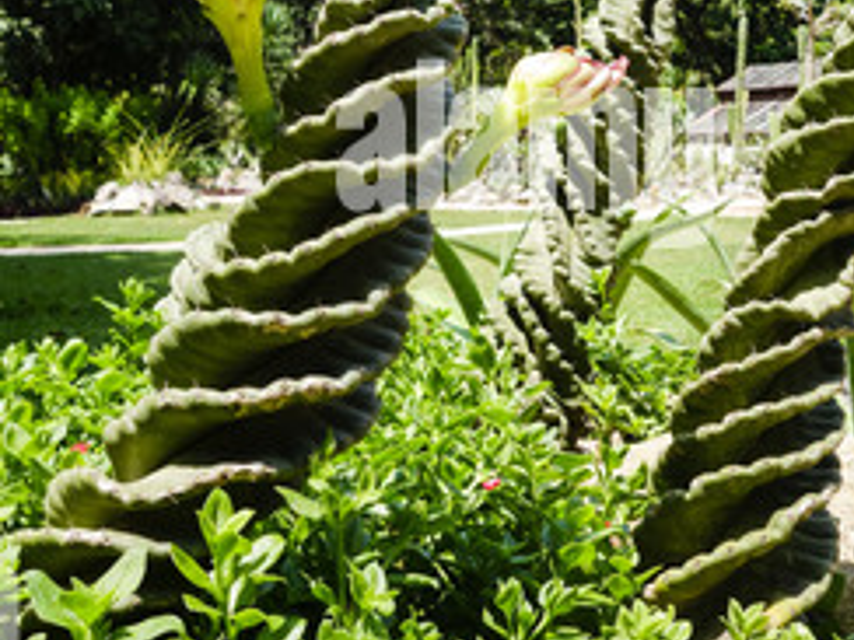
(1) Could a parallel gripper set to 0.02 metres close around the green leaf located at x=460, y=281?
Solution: no
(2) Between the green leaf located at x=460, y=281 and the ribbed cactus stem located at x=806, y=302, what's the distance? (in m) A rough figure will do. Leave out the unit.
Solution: 0.8
